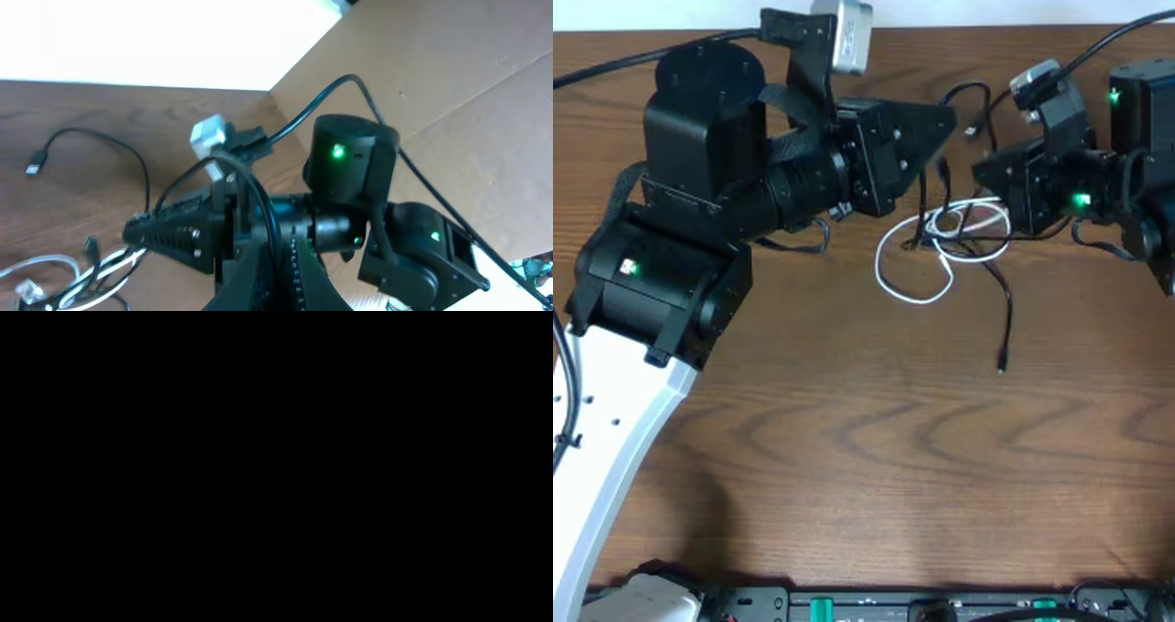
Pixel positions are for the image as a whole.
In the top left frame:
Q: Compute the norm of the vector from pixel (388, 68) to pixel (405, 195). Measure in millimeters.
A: 378 millimeters
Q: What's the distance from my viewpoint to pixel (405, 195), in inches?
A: 32.8 inches
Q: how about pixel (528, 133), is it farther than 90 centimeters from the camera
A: No
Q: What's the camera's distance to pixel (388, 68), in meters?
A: 0.800 meters
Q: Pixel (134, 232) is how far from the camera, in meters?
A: 0.226 meters
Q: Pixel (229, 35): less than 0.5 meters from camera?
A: No
